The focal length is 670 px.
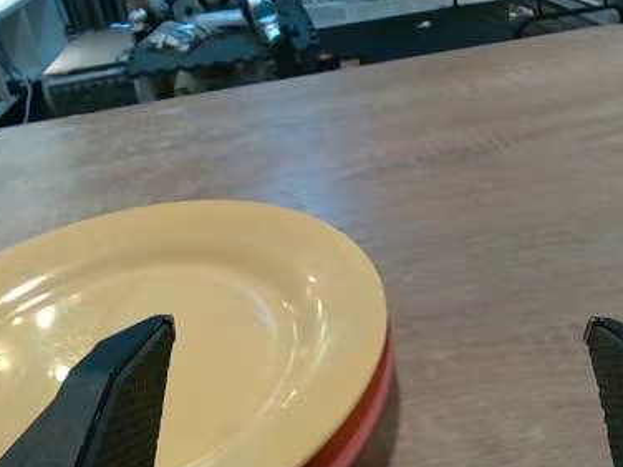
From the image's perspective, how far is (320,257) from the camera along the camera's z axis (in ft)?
0.952

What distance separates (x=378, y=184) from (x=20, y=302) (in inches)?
8.05

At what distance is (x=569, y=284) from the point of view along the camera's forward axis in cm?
28.3

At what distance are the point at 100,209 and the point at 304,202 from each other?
13.1 cm

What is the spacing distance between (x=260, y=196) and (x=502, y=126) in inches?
6.75

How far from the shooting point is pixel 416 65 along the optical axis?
1.953 ft

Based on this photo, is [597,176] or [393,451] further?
[597,176]

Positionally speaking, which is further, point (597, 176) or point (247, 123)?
point (247, 123)

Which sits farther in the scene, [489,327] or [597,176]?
[597,176]

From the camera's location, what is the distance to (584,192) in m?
0.354

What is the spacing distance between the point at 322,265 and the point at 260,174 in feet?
0.527

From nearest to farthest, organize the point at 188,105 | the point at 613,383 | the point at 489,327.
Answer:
the point at 613,383, the point at 489,327, the point at 188,105

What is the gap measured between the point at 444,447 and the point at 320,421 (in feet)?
0.139

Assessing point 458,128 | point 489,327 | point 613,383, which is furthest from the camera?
point 458,128

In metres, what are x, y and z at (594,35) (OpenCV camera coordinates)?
(0.251, -0.176, 0.600)

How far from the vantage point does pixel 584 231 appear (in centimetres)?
32.1

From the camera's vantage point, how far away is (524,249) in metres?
0.312

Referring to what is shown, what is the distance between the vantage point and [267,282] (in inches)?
11.53

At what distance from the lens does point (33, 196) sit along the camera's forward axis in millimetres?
456

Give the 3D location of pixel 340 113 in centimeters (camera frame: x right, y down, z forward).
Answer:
(2.2, -9.1, 51.4)

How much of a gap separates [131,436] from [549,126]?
40.5 centimetres

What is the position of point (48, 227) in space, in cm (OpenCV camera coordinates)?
(-15.9, -0.3, 40.5)

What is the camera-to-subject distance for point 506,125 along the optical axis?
1.478 ft
